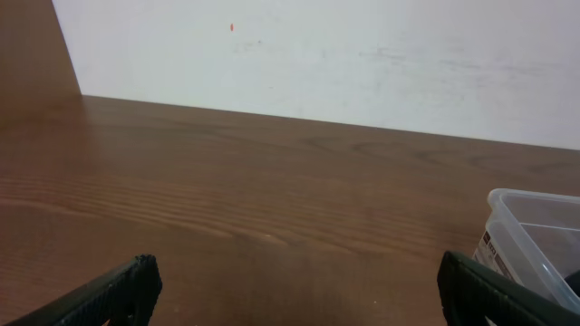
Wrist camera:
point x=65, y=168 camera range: 41.2 cm.
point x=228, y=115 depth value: 60.9 cm.
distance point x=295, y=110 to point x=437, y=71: 27.3 cm.
